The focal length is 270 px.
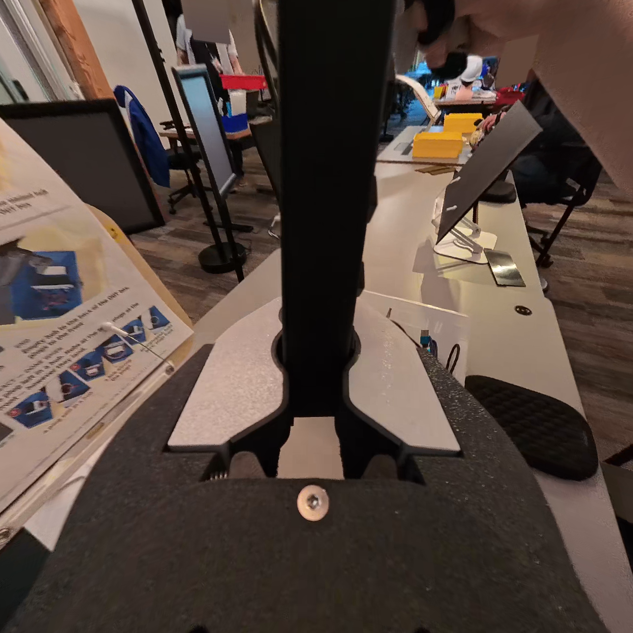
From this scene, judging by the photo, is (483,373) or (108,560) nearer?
(108,560)

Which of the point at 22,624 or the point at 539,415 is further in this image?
the point at 539,415

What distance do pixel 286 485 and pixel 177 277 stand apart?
2293mm

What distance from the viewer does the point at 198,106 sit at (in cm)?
72.9

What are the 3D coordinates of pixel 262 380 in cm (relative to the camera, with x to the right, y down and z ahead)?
(-1.6, 1.9, 8.0)

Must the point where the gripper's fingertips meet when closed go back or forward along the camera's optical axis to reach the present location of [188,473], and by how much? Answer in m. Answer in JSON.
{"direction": "back", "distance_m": 0.087}

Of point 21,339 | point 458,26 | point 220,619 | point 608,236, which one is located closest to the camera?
point 220,619

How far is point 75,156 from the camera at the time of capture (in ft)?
2.065

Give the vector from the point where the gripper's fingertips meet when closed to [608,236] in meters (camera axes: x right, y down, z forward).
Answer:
(2.412, -0.652, 2.052)

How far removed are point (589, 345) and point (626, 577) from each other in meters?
1.557

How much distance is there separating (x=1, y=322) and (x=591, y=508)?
0.694m

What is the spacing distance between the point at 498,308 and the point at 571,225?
2.649 metres

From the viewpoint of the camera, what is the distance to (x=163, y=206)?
2.805m

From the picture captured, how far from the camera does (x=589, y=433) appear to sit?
15.37 inches

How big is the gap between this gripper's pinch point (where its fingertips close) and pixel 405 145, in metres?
2.257

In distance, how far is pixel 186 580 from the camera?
40 millimetres

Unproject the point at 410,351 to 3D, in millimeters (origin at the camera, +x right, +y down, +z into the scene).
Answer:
(33, 12, 92)

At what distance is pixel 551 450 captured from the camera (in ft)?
1.230

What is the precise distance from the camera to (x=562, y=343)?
0.536 metres

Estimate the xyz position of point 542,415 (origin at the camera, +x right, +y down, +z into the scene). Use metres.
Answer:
(0.352, 0.154, 0.413)

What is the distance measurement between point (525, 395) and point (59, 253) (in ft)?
2.183

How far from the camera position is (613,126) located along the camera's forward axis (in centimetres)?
21.3

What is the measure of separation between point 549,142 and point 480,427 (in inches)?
84.74

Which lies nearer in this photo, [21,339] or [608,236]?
[21,339]

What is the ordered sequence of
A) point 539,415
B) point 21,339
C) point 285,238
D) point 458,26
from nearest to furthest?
point 285,238 → point 458,26 → point 21,339 → point 539,415

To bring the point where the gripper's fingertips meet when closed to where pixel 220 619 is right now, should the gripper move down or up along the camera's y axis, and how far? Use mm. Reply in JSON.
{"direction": "down", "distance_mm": 51}

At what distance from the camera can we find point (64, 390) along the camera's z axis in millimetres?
279
